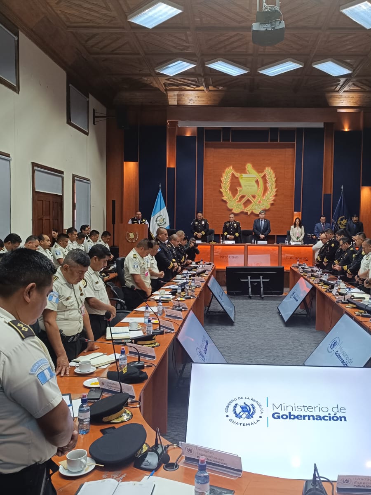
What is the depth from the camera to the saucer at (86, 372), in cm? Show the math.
Edges: (73, 370), (96, 370)
Actual size parallel to the image plane ≈ 12.9 cm
Size in pixels = 96 − 73 = 23 px
Focal length ≈ 420 px
Depth = focal length × actual size ÷ size in pixels = 420 × 12.9 ÷ 23 = 235.6 cm
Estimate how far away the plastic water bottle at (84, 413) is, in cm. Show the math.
Edges: (84, 393), (83, 434)
Actual size parallel to the image plane ≈ 17.4 cm
Size in pixels = √((84 − 83)² + (434 − 393)²) = 41 px
Depth = focal length × actual size ÷ size in pixels = 420 × 17.4 ÷ 41 = 178.2 cm
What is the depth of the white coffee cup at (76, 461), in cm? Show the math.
Edges: (76, 449), (76, 472)
Actual size parallel to the image plane ≈ 8.3 cm
Size in pixels = 472 − 449 = 23 px
Depth = focal length × actual size ÷ size in pixels = 420 × 8.3 ÷ 23 = 151.6 cm
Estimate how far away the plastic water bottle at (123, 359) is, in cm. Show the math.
Edges: (122, 345), (122, 373)
Actual size parallel to the image plane ≈ 17.2 cm
Size in pixels = 373 − 345 = 28 px
Depth = focal length × actual size ÷ size in pixels = 420 × 17.2 ÷ 28 = 258.0 cm
